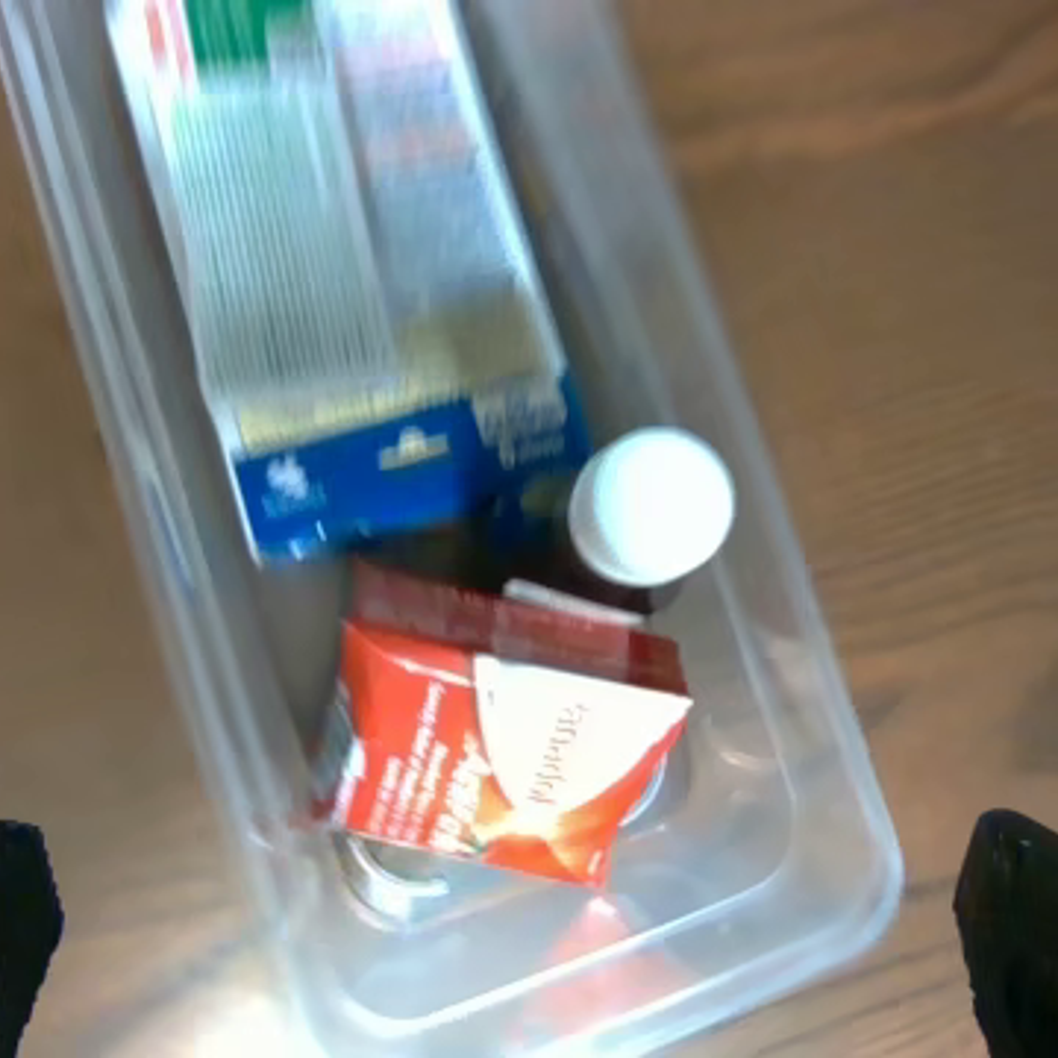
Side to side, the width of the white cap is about 34 mm.
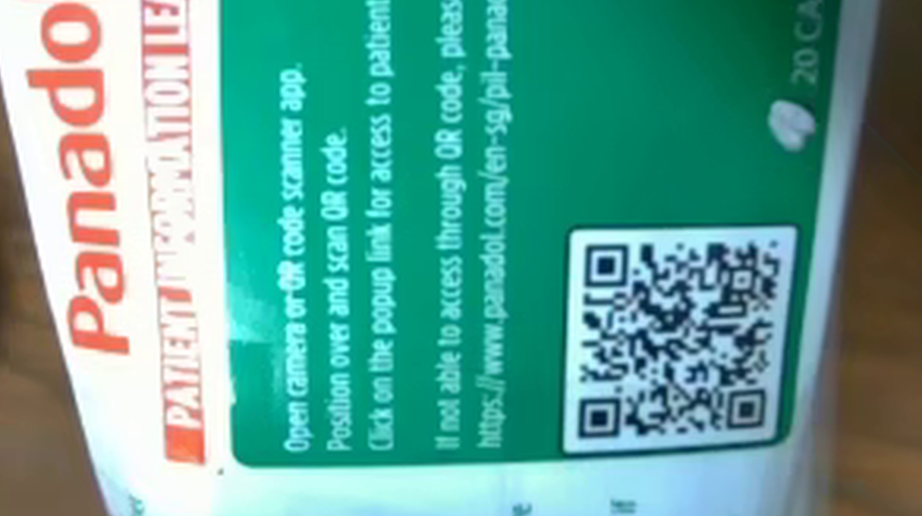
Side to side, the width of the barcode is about 14 mm.
